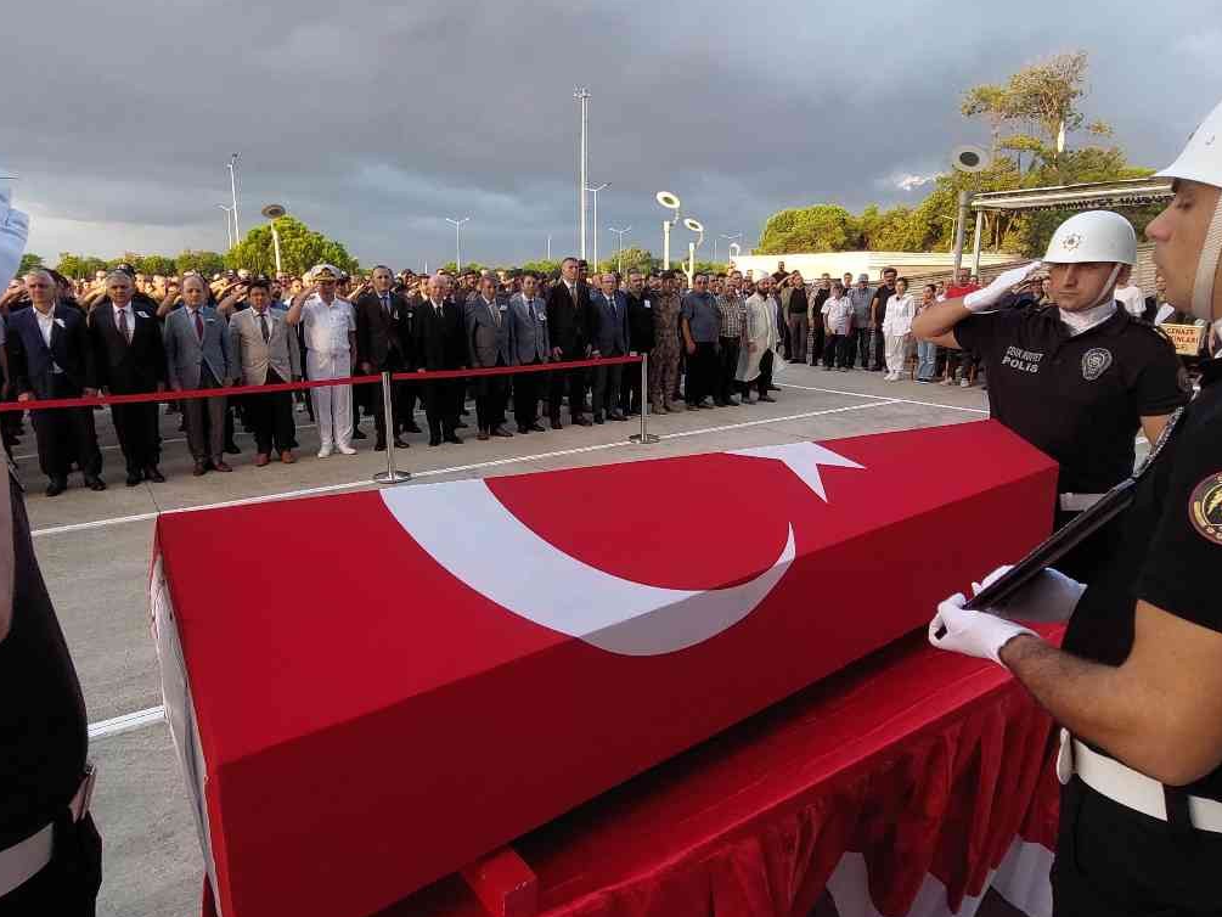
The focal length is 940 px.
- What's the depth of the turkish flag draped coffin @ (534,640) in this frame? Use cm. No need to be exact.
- 107 centimetres.
